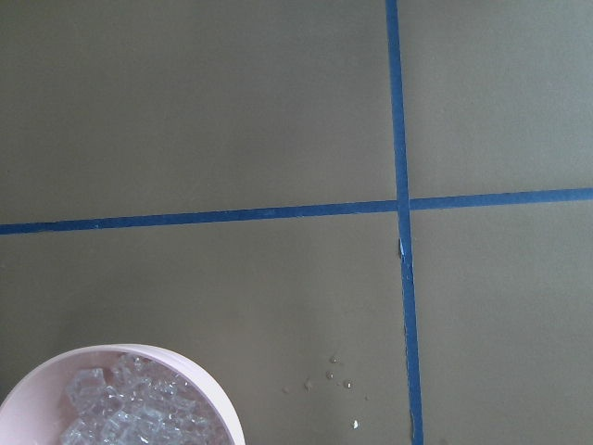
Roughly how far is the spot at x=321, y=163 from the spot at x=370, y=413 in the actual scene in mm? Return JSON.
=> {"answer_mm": 228}
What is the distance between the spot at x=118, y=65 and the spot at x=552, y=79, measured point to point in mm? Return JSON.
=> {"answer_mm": 401}
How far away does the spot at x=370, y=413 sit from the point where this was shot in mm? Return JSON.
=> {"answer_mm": 381}
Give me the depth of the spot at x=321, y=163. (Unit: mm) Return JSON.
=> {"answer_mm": 393}
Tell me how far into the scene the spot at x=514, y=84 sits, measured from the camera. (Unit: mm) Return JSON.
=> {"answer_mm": 377}
